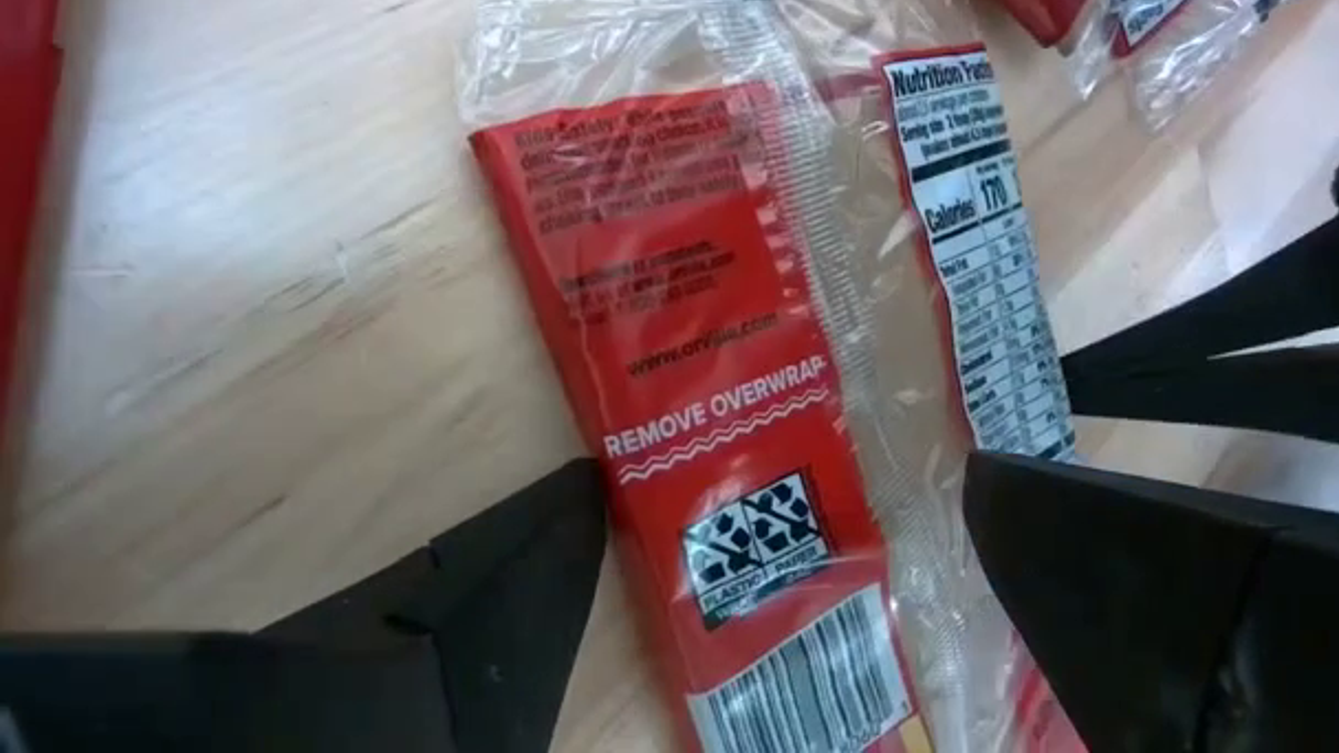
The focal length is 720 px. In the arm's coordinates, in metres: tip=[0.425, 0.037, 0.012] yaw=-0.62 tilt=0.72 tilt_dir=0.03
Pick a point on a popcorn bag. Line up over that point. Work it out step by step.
Popcorn bag: at (758, 379)
Where the gripper would land: (776, 488)
Offset right in the image: about -0.006 m
Offset up in the image: about 0.017 m
Image right, in the arm's axes = (cos(yaw), sin(yaw)) = (cos(-0.62), sin(-0.62)) = (0.814, -0.581)
Image up, in the arm's axes = (-sin(yaw), cos(yaw)) = (0.581, 0.814)
Move = offset right * image right + offset up * image up = -0.006 * (0.814, -0.581) + 0.017 * (0.581, 0.814) = (0.005, 0.017) m
Goal = tip + move = (0.425, 0.037) + (0.005, 0.017) = (0.430, 0.054) m
Length of the move = sqrt(0.005^2 + 0.017^2) = 0.018 m
Lined up before moving (within 0.02 m)? 0.018 < 0.02, so yes
